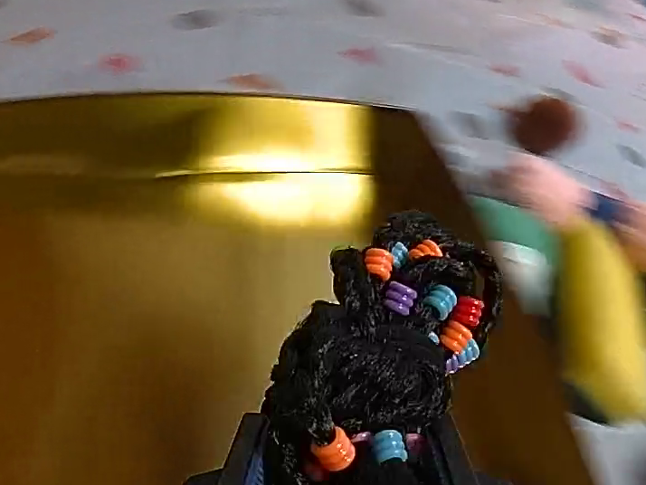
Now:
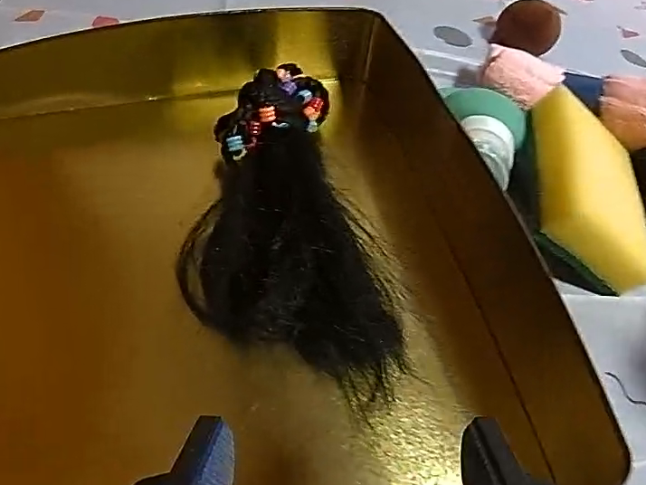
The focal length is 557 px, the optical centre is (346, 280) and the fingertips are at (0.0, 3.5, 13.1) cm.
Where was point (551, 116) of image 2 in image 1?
[583, 259]
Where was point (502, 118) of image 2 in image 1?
[531, 246]
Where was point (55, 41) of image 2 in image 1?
[71, 100]
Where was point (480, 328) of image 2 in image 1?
[502, 466]
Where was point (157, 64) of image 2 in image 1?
[177, 138]
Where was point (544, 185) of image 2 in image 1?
[572, 332]
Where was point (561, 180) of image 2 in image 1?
[589, 329]
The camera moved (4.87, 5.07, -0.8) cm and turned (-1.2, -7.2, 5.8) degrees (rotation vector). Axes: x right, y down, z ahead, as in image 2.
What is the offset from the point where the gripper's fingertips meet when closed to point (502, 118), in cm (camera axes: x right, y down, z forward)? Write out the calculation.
Same point in image 1: (531, 246)
Lens distortion: significant, but it mostly cancels in the depth
Corrected for the turn = (531, 246) rotated by (1.2, 7.2, -5.8) degrees = (608, 209)
Disparity in x = 608 - 502 = 106 px
Pixels from centre = 608 - 346 = 262 px
Depth = (focal length · move right - pixels from centre · move ahead) / disparity = (557 · 4.87 - 262 · (-0.8)) / 106 = (2712.59 - (-209.6)) / 106 = 2922.19 / 106 = 27.6 cm
Right of the camera ≈ 8.2 cm
Down from the camera ≈ -8.5 cm
From the fingertips = (right, down, depth) - fingertips = (8.2, -8.5, 27.6) - (0.0, 3.5, 13.1) = (8.2, -12.0, 14.5) cm
Between the fingers? no
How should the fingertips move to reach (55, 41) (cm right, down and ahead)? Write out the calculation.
Same point in image 1: (71, 100)
Lens distortion: too large to triangulate
Estimated depth ≈ 25.2 cm
Right of the camera ≈ -15.8 cm
Down from the camera ≈ -13.0 cm
From the fingertips = (right, down, depth) - fingertips = (-15.8, -13.0, 25.2) - (0.0, 3.5, 13.1) = (-15.8, -16.5, 12.1) cm
Between the fingers? no
